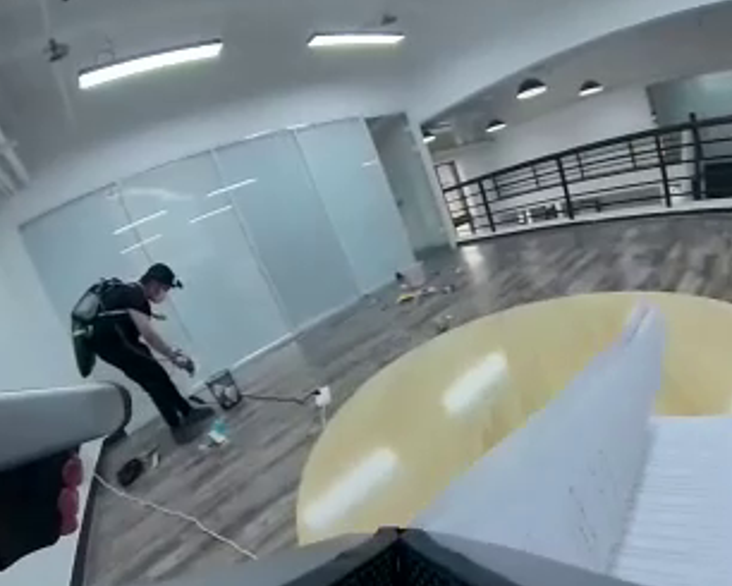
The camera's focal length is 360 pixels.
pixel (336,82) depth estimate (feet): 15.8
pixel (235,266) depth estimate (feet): 13.5
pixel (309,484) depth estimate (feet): 1.2
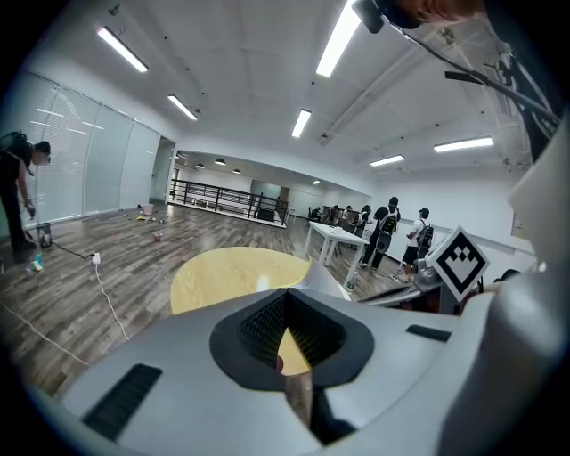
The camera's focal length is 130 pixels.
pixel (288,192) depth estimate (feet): 18.2
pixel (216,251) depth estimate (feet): 1.8
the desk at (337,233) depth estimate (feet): 5.3
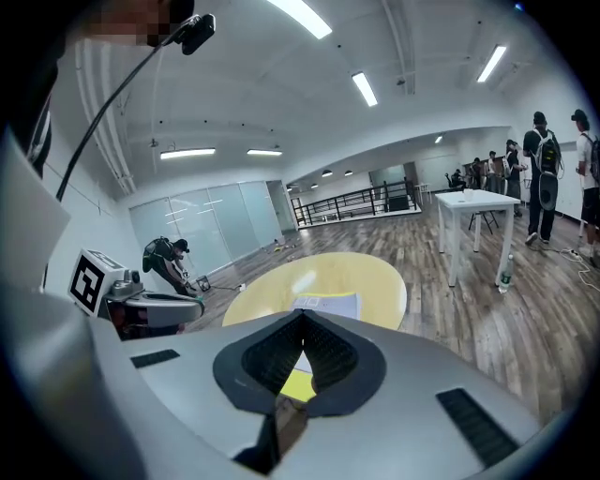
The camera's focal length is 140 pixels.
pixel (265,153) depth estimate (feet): 11.9
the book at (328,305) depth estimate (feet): 1.1
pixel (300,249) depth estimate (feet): 11.0
